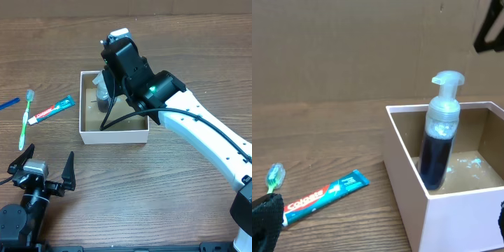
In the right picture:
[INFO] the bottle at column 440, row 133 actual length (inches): 7
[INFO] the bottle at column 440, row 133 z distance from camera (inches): 11
